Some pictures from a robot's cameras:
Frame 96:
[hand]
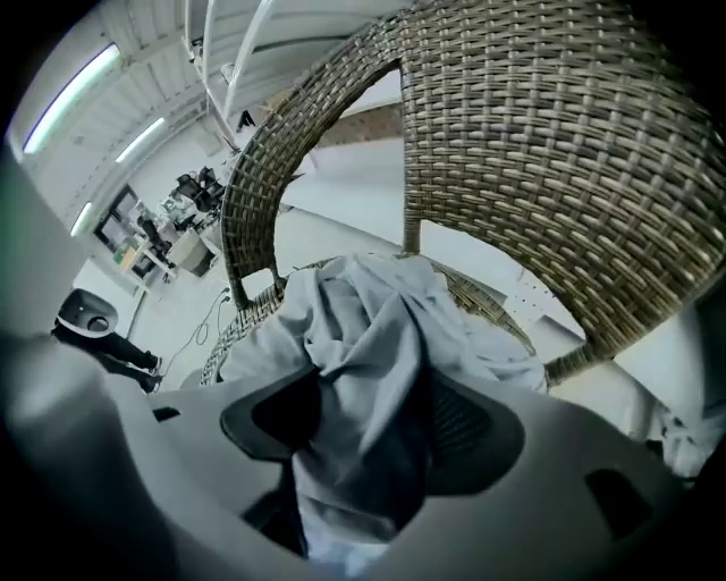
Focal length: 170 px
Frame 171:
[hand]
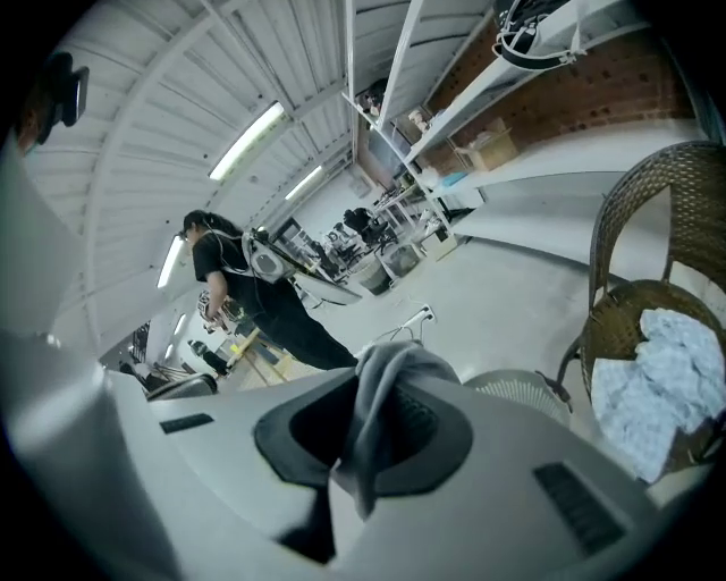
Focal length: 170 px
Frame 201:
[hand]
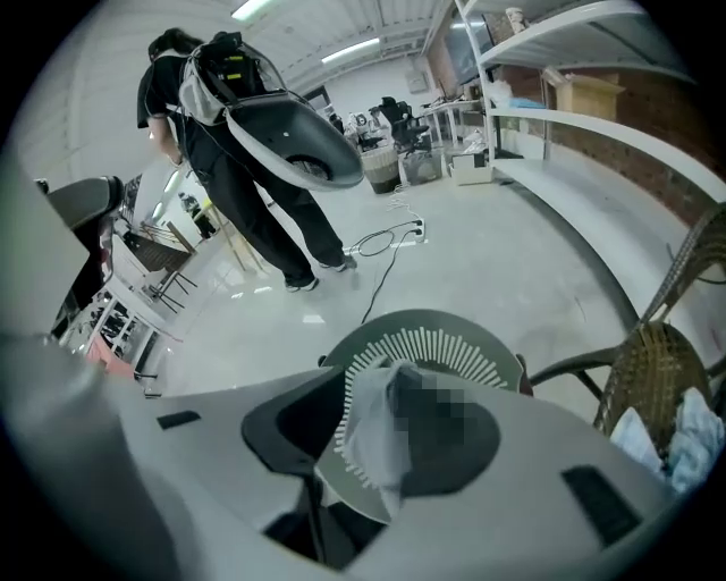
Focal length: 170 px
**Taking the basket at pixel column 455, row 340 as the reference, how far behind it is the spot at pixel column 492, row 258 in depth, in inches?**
That's about 15.0 in.

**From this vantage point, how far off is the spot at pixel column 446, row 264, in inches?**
The camera is 30.2 in from the spot at pixel column 446, row 264.

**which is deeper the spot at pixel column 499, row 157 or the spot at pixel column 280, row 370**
The spot at pixel column 499, row 157 is the farther one.

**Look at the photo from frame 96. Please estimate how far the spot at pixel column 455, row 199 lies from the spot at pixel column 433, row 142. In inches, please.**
It's about 2.4 in.

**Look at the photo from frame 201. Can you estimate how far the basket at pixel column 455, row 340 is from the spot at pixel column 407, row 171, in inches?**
My estimate is 70.3 in.

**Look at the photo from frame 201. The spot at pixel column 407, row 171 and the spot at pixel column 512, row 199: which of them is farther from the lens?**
The spot at pixel column 407, row 171 is the more distant one.

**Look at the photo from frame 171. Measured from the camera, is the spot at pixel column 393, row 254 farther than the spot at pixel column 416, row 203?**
No.

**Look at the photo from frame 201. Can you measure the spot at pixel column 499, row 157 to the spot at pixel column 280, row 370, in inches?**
Close to 110.7 in.

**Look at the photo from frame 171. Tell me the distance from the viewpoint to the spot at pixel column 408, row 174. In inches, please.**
Maybe 107.0 in.

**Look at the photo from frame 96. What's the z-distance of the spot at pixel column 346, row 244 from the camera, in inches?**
It's 36.2 in away.

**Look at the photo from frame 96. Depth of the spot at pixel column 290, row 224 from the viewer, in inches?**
51.6 in from the camera.

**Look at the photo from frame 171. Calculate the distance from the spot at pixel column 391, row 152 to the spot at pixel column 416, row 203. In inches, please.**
Just about 71.9 in.

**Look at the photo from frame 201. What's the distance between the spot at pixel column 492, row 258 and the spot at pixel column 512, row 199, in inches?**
They're about 28.5 in apart.

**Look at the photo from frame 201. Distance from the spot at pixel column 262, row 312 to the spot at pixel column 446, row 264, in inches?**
~43.7 in

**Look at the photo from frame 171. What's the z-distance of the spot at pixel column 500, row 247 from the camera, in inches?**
The camera is 47.3 in from the spot at pixel column 500, row 247.

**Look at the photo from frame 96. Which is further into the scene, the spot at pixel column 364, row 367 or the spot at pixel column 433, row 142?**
Probably the spot at pixel column 433, row 142.

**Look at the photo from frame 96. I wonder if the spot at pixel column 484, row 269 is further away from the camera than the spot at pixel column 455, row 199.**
Yes.

